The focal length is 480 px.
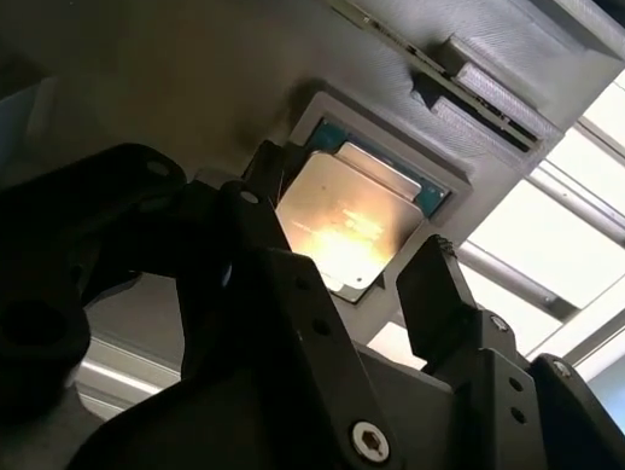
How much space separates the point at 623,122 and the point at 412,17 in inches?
3.22

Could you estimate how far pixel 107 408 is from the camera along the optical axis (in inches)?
9.21

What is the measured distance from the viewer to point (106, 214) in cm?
8.9

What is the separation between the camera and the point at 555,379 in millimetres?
103

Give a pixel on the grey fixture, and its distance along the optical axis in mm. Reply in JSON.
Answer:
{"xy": [186, 51], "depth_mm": 138}

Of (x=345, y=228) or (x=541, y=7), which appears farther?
(x=345, y=228)

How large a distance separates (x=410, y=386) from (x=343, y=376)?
2.1cm

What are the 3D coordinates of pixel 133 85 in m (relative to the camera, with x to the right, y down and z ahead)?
(-0.053, -0.045, 0.143)

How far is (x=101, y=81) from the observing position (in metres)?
0.14

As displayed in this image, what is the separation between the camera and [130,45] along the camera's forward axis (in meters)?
0.14

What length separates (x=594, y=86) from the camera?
139mm

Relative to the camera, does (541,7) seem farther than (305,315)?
Yes

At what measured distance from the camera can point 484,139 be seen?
4.91 inches

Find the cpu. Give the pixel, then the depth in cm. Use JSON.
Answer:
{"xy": [355, 202], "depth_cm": 14.6}

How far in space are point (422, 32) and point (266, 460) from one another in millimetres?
118

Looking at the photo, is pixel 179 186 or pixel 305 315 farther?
pixel 179 186

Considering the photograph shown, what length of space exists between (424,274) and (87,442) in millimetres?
105

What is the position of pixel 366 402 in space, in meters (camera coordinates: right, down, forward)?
(0.008, 0.024, 0.069)

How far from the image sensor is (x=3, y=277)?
66 millimetres
